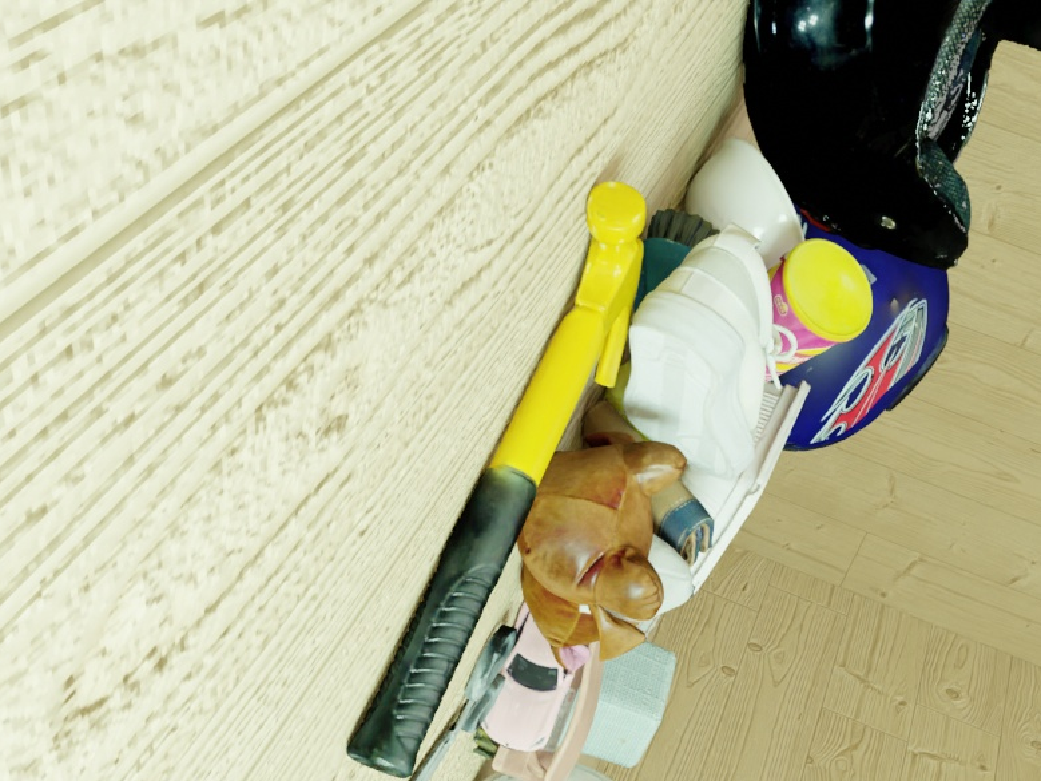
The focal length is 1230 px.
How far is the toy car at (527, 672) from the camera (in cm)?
88.0
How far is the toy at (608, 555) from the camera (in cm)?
78.7
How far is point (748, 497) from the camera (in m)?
0.961
